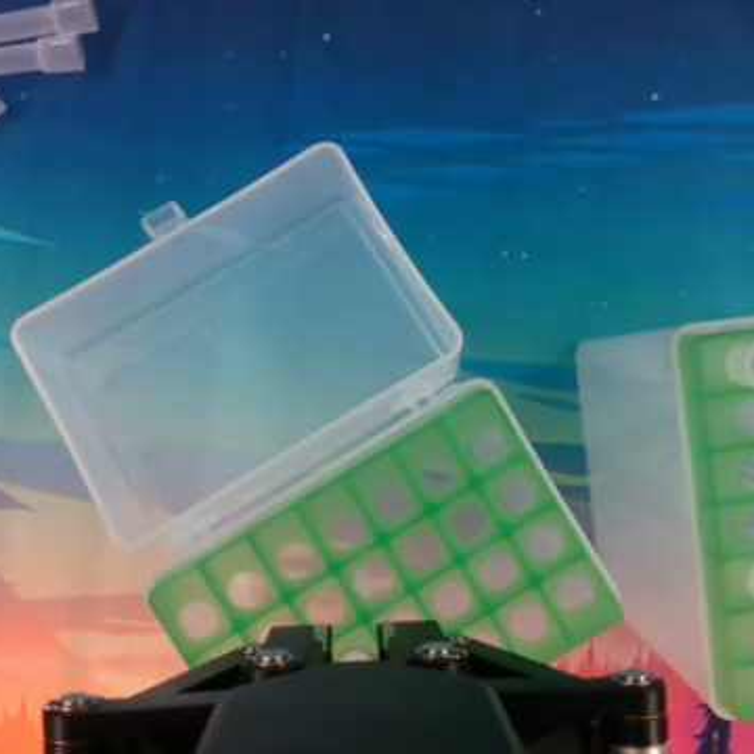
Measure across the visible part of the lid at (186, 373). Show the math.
True size ≈ 16.9 cm
Edge pixels: (70, 449), (395, 237)
Apparent size = √((395 − 70)² + (449 − 237)²) = 388 px
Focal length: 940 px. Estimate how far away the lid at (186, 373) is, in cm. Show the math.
Distance = focal length × true size ÷ apparent size = 940 × 16.9 ÷ 388 = 40.9 cm
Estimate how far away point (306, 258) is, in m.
0.414
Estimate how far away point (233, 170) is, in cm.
41.1
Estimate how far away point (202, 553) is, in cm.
28.4
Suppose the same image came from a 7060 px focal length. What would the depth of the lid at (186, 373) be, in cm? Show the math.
Distance = focal length × true size ÷ apparent size = 7060 × 16.9 ÷ 388 = 307.5 cm
